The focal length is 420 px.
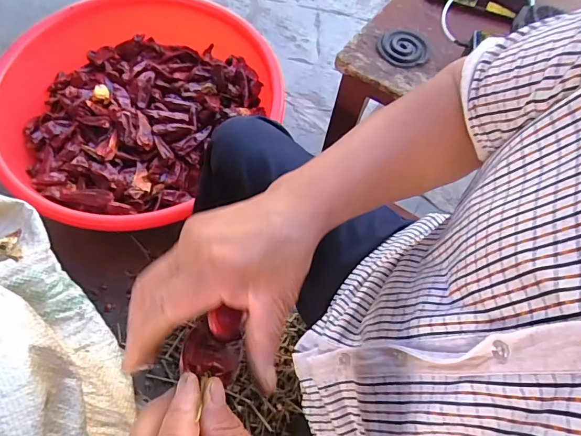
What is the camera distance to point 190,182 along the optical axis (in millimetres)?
857

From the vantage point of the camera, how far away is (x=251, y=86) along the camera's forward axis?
2.935ft

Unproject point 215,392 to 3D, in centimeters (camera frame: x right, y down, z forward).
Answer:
(-4.3, 10.0, 24.0)

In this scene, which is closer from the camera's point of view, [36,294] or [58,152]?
[36,294]

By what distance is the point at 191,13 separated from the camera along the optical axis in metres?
0.893

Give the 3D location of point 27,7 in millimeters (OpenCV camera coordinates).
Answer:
(-663, -532, 1053)

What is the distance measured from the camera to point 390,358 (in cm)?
31.2

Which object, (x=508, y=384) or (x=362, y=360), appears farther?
(x=362, y=360)

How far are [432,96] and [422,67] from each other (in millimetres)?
226

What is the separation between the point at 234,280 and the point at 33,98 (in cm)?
88.8

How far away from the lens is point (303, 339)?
0.449 m

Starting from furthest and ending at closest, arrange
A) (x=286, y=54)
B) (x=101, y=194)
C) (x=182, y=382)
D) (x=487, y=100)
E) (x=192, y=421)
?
(x=286, y=54)
(x=101, y=194)
(x=487, y=100)
(x=182, y=382)
(x=192, y=421)

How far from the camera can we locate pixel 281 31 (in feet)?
3.502

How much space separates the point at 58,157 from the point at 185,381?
2.368 feet

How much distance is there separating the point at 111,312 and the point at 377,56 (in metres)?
0.704

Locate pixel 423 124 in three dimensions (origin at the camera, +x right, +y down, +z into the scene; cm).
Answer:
(10.7, -7.6, 33.7)

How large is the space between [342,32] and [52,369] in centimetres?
100.6

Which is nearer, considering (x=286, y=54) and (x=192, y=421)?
(x=192, y=421)

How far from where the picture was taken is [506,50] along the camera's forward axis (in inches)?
12.09

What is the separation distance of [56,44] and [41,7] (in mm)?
272

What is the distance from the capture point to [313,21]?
3.509 ft

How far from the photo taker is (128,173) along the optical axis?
32.65 inches

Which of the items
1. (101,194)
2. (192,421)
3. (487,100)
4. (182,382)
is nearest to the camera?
(192,421)
